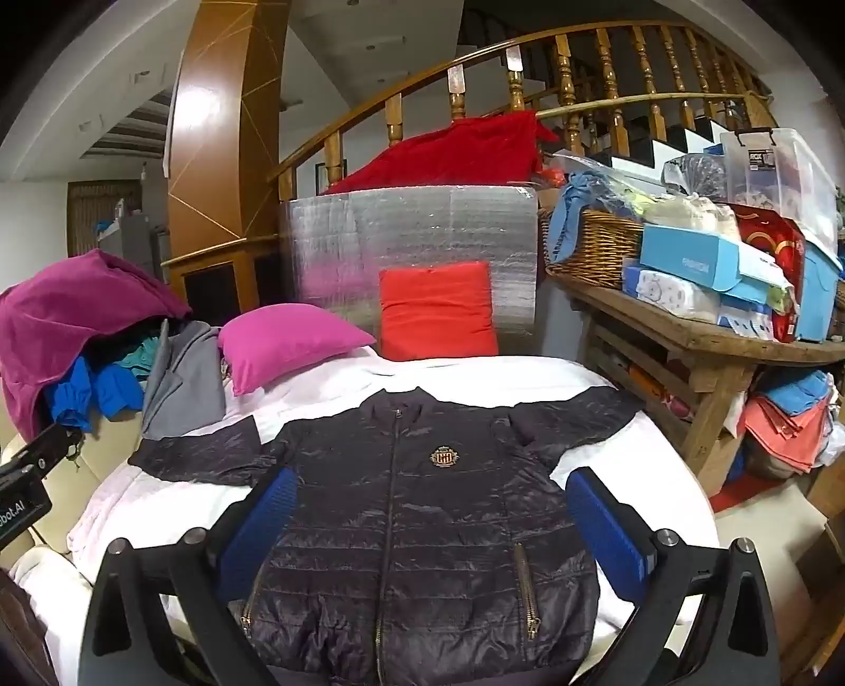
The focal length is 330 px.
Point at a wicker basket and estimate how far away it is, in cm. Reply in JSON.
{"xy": [608, 239], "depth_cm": 74.9}
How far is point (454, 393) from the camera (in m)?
0.807
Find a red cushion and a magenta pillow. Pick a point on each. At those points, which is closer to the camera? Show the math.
Red cushion: pixel (435, 311), depth: about 114.3 cm
Magenta pillow: pixel (271, 341), depth: about 77.7 cm
Compare the depths: 77.7 < 114.3
Answer: magenta pillow
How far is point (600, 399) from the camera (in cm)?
68.5
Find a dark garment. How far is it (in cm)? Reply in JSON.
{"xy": [429, 555], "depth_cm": 37.7}
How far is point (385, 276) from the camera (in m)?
1.211
